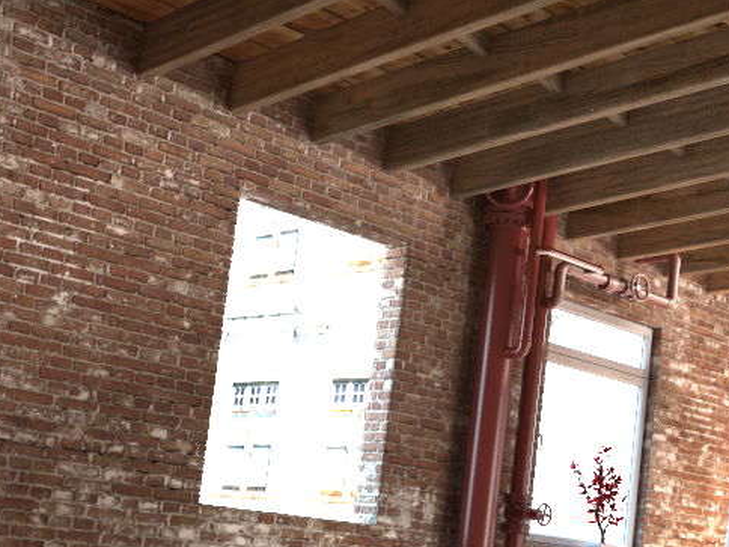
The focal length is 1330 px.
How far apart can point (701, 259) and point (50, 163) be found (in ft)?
16.9

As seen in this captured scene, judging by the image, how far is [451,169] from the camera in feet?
29.3

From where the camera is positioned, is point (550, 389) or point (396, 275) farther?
point (550, 389)

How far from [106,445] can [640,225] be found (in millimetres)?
3995

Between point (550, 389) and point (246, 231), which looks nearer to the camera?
point (550, 389)

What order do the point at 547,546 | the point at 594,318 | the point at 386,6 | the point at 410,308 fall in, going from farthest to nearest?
1. the point at 594,318
2. the point at 547,546
3. the point at 410,308
4. the point at 386,6

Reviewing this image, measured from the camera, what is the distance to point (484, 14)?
248 inches

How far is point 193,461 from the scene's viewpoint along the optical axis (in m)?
7.44

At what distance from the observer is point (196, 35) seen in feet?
23.1

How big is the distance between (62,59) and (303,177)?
1580mm

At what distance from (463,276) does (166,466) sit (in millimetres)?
2548

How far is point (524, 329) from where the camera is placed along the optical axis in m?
8.59

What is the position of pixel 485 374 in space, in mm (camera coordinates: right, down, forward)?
(790, 655, 8642)

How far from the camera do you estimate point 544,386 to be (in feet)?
31.1

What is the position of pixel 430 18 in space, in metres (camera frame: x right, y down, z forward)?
(0.32, -1.22, 6.60)

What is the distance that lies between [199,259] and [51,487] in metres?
1.50

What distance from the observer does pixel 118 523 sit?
7121mm

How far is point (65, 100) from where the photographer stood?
23.5 feet

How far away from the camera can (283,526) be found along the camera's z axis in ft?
25.6

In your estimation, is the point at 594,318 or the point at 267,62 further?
the point at 594,318

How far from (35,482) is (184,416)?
92 cm

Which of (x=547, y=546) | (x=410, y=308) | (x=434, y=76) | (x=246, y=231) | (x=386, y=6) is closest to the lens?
(x=386, y=6)

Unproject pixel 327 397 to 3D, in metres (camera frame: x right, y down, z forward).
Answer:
(-0.70, 2.40, 26.04)
